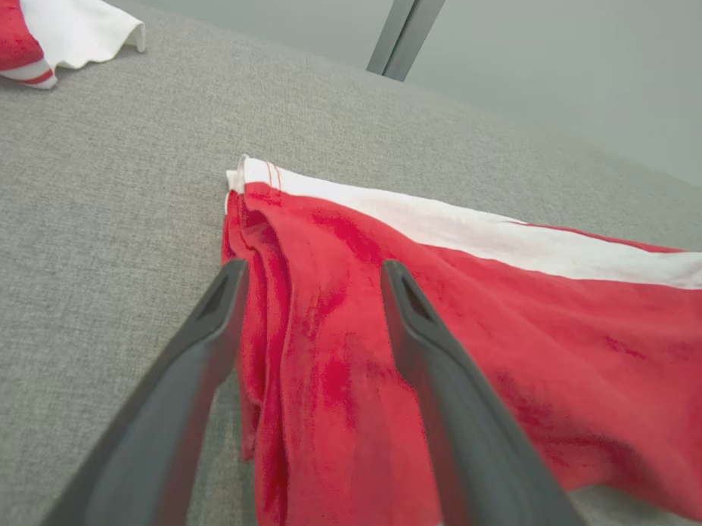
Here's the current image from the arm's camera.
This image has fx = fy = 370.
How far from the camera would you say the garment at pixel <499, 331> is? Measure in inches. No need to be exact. About 6 in.
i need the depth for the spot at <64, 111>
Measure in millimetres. About 175 mm.
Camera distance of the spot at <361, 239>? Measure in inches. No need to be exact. About 7 in.
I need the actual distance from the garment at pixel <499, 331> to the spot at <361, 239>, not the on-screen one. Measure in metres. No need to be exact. About 0.07 m.
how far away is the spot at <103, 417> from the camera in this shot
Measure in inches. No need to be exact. About 4 in.
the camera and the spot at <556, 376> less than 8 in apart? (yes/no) Yes.
